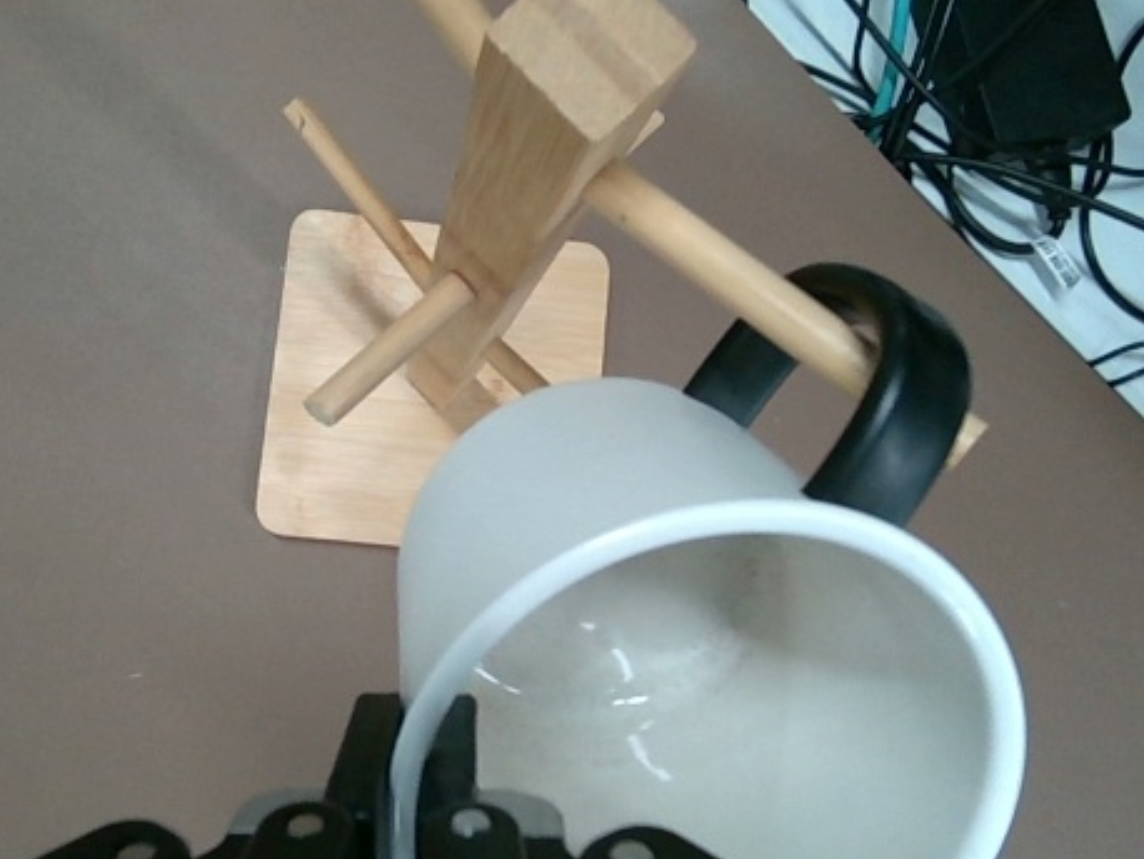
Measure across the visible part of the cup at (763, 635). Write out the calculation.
Actual size ≈ 9.2 cm
Edges: (401, 626), (1006, 642)
Apparent size = √((1006 - 401)² + (642 - 626)²) = 605 px
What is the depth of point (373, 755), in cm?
14.0
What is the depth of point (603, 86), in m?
0.149
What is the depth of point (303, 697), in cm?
45.8
